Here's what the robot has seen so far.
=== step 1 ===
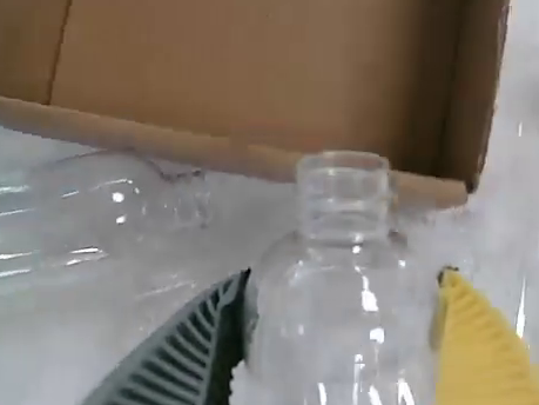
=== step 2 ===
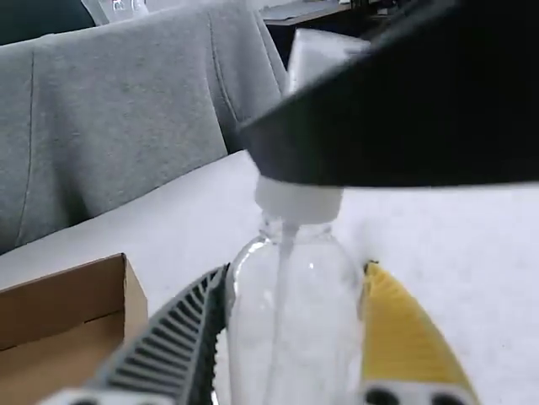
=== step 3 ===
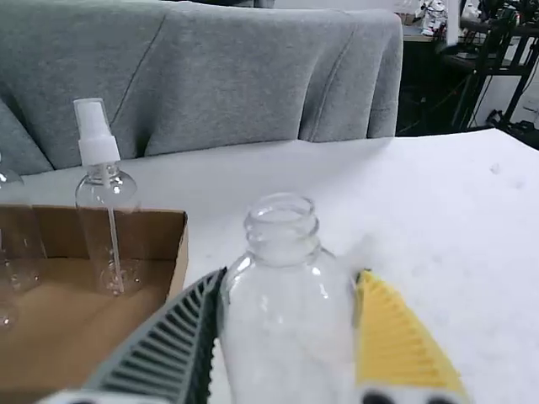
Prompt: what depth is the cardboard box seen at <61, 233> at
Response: 0.31 m.

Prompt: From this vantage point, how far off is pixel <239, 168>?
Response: 0.49 m.

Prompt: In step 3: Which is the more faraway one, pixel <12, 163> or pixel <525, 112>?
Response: Pixel <525, 112>.

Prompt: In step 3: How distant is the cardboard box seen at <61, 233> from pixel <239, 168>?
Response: 0.23 m.

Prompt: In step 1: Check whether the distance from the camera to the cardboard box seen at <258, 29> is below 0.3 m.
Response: Yes.

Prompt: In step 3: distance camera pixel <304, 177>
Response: 0.49 m.

